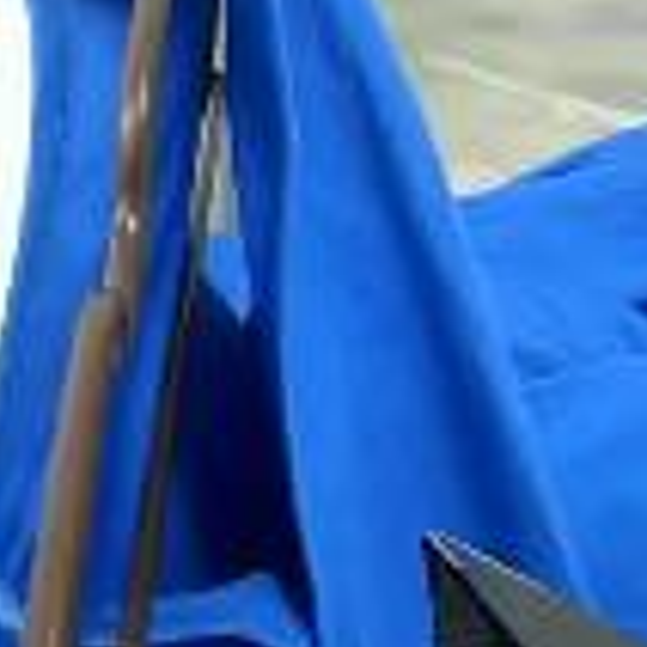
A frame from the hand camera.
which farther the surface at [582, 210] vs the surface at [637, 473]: the surface at [582, 210]
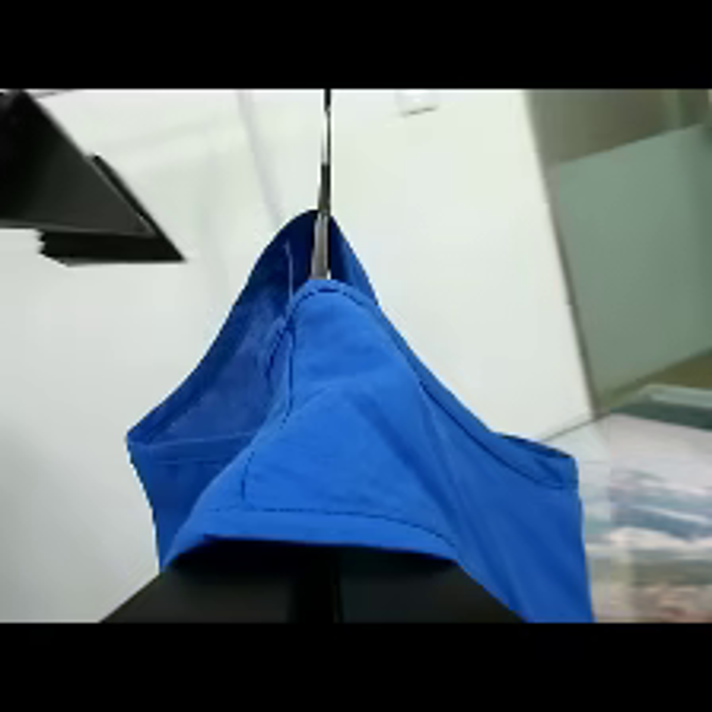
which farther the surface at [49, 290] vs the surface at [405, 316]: the surface at [405, 316]
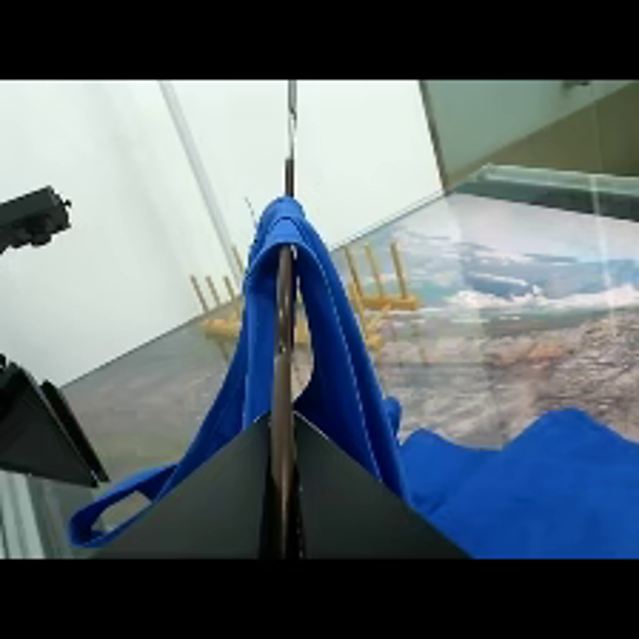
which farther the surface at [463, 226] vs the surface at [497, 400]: the surface at [463, 226]
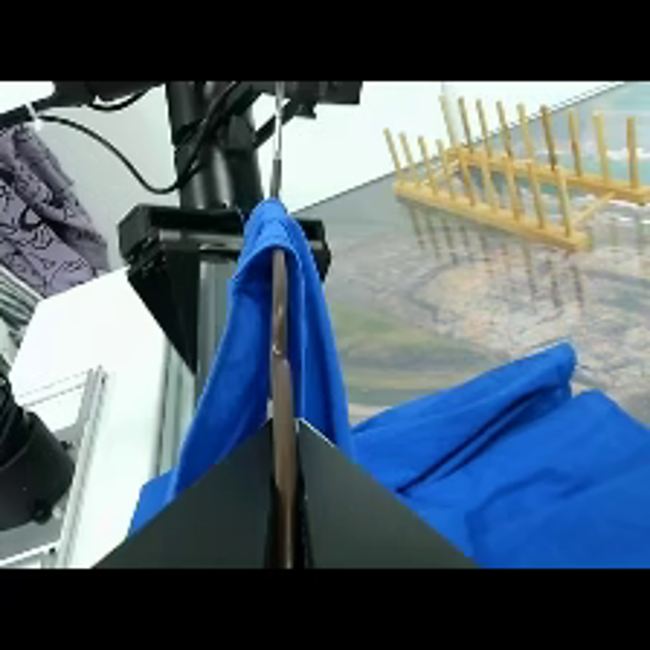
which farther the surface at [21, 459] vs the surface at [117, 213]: the surface at [117, 213]
